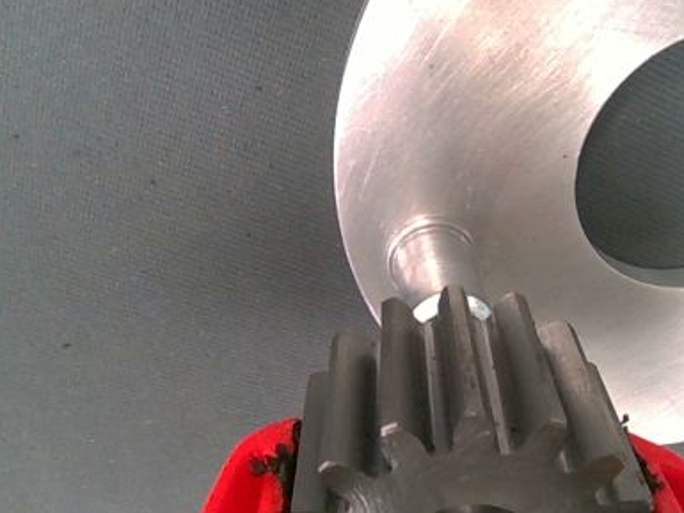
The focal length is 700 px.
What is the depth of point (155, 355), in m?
0.149
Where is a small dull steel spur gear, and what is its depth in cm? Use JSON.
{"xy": [471, 483], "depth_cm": 7.3}
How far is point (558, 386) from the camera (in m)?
0.082
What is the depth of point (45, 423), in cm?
15.6
